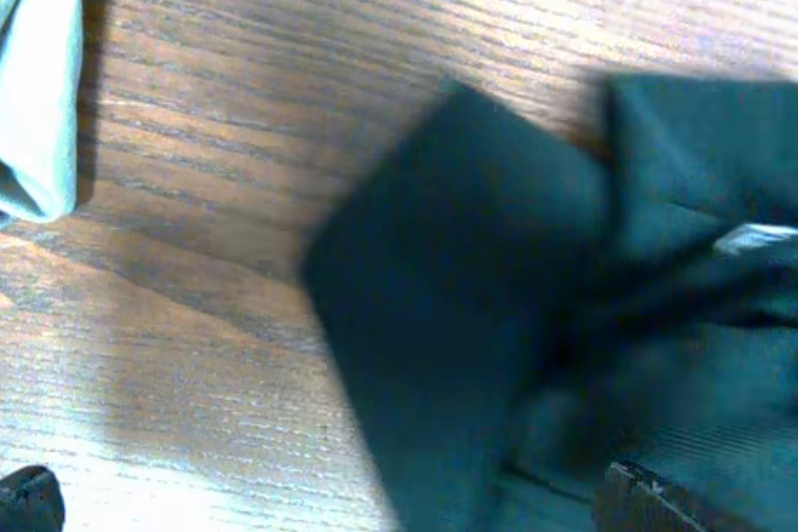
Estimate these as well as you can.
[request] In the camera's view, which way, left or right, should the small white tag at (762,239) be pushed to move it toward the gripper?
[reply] Left.
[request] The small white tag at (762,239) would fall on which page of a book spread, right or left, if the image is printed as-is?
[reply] Right.
